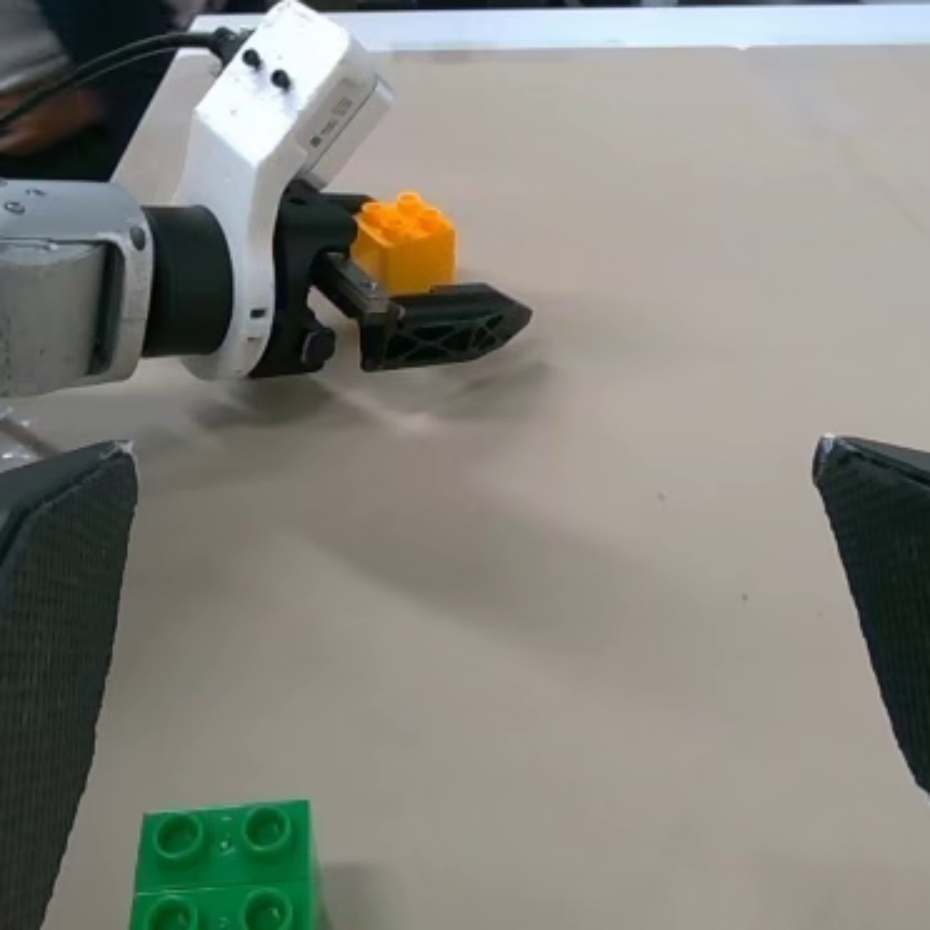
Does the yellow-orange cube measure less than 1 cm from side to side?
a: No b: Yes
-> a: No
